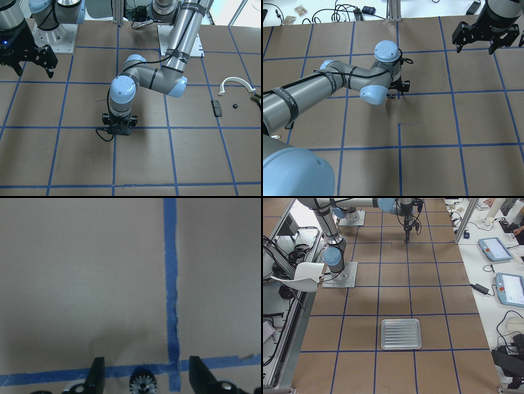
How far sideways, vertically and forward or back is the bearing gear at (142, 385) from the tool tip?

left 3mm; down 14mm; back 7mm

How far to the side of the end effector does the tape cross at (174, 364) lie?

right 23mm

